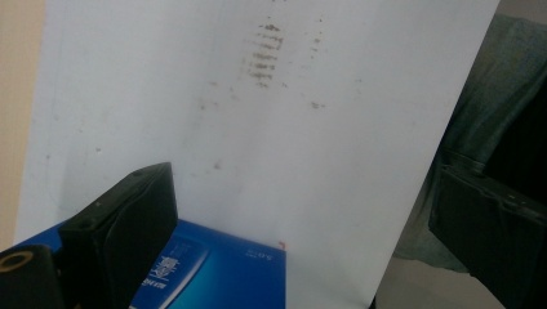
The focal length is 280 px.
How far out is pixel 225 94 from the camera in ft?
1.119

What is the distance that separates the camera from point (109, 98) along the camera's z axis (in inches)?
13.62

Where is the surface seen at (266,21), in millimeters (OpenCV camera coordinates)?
(-9, -156, 325)

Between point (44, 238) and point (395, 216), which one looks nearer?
point (44, 238)

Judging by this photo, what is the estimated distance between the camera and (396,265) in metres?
1.130

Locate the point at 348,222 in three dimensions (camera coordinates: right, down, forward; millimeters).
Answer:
(98, 88, 367)

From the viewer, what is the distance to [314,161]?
1.159 ft

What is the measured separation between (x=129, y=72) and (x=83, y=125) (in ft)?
0.304

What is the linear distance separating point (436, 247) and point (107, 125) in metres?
0.542

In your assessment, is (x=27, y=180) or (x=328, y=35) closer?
(x=328, y=35)

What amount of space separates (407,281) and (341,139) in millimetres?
1071

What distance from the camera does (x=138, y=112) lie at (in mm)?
348

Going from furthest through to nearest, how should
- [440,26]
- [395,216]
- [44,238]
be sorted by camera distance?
[395,216] → [440,26] → [44,238]

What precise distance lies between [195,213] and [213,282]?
0.379 ft

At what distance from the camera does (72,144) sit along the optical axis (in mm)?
358

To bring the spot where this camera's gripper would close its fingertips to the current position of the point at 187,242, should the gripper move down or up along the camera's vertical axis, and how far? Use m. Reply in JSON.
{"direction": "down", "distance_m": 0.095}

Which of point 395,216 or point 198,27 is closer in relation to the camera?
point 198,27

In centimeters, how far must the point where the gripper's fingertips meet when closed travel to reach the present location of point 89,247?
7.4

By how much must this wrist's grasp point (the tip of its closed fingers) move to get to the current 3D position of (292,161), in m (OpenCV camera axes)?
(0.013, 0.001, 0.240)

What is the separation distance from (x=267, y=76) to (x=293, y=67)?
3.2 centimetres

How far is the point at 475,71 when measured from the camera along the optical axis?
1.382 feet

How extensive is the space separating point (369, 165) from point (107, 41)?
353 mm

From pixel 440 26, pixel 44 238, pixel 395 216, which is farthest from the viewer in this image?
pixel 395 216

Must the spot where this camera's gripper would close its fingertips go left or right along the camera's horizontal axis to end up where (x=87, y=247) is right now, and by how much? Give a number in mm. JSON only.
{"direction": "left", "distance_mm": 49}

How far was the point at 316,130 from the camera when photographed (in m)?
0.346

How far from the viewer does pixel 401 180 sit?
355 mm

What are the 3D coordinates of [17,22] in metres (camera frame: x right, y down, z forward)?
(-0.310, -0.160, 0.337)
